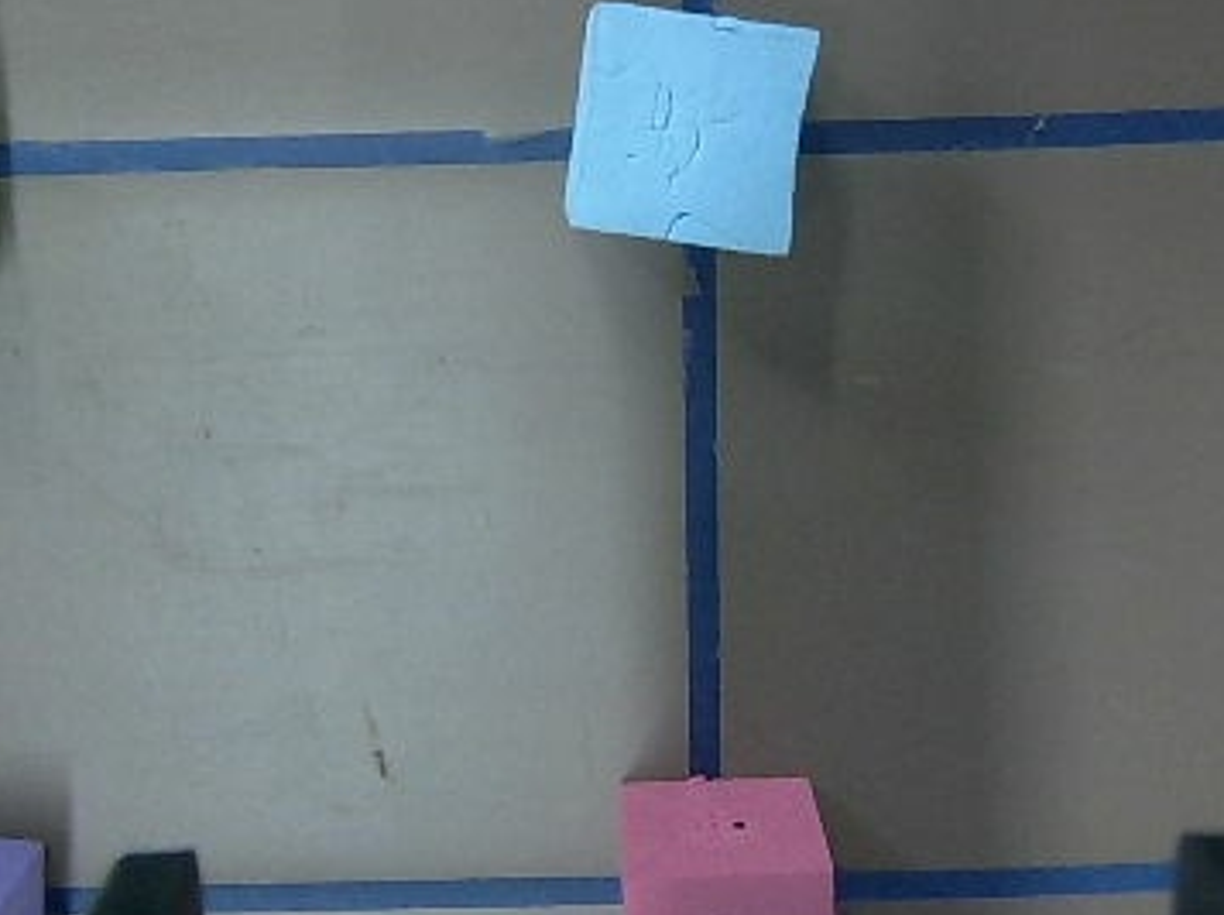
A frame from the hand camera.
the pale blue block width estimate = 2.2 inches.
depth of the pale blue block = 16.2 inches.
